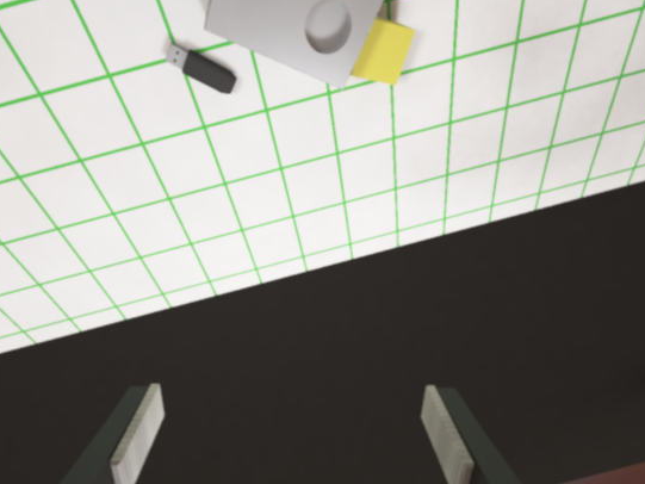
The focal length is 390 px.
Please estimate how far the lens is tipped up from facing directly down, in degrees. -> Around 38 deg
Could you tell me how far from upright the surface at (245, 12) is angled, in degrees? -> Around 90 deg
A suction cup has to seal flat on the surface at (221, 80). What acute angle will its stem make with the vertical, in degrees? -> Around 1 deg
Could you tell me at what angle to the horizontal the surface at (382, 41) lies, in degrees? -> Around 0 deg
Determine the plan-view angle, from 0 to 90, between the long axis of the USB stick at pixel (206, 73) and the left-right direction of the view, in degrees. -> Around 32 deg
